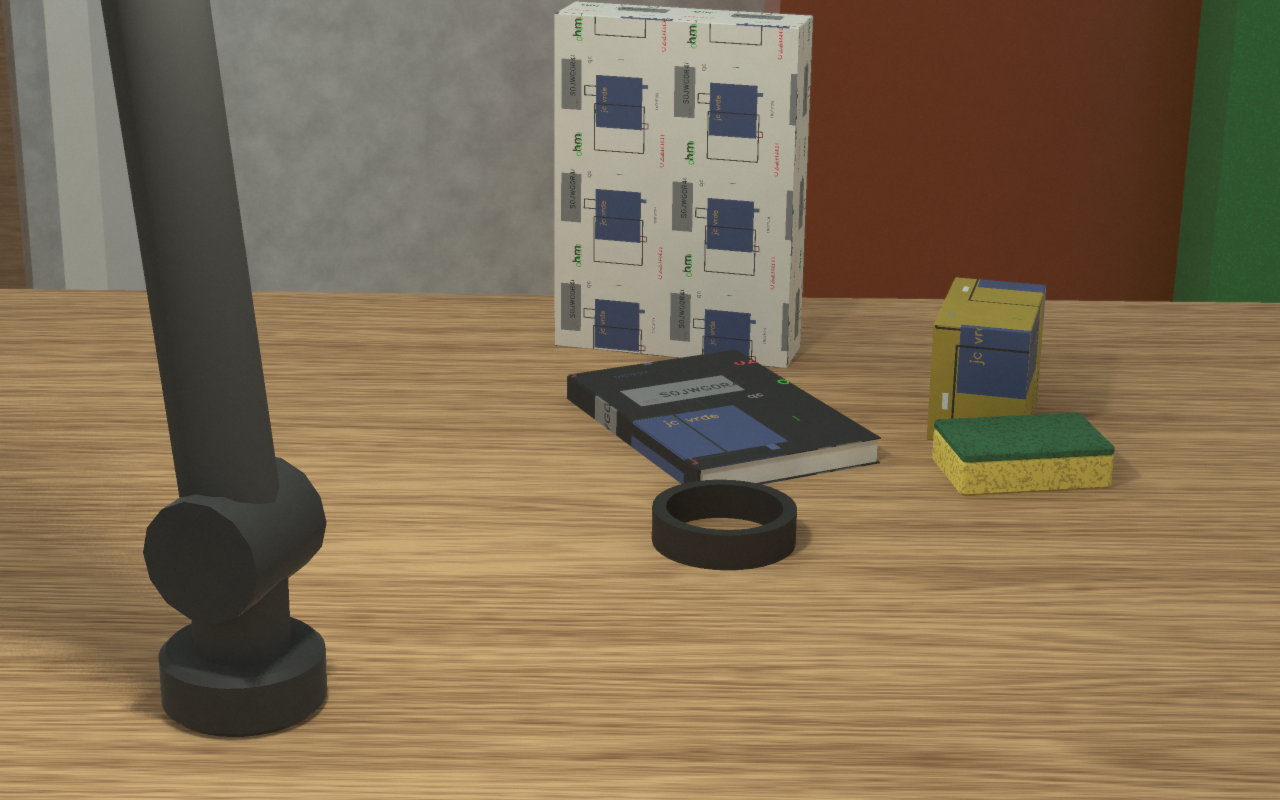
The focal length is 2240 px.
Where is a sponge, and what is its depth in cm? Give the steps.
Pixel: (1022, 453)
Opposite edges: (932, 458), (1113, 449)
Size in the image = sqrt((1113 - 932)**2 + (458 - 449)**2) = 181 px
Physical size ~ 12.5 cm
Distance from the camera = focal length * physical size / size in the image = 2240 * 12.5 / 181 = 154.7 cm
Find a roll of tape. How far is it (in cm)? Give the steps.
Pixel: (724, 542)
Opposite edges: (652, 525), (795, 525)
Size in the image = 795 - 652 = 143 px
Physical size ~ 9.1 cm
Distance from the camera = focal length * physical size / size in the image = 2240 * 9.1 / 143 = 142.5 cm
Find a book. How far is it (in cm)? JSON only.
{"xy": [721, 419], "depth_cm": 161.8}
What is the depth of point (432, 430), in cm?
164.5
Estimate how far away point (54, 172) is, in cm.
412.2
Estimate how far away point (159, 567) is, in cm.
118.8
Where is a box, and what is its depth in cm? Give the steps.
Pixel: (680, 180)
Opposite edges: (555, 180), (805, 189)
Size in the image = sqrt((805 - 555)**2 + (189 - 180)**2) = 250 px
Physical size ~ 19.9 cm
Distance from the camera = focal length * physical size / size in the image = 2240 * 19.9 / 250 = 178.3 cm
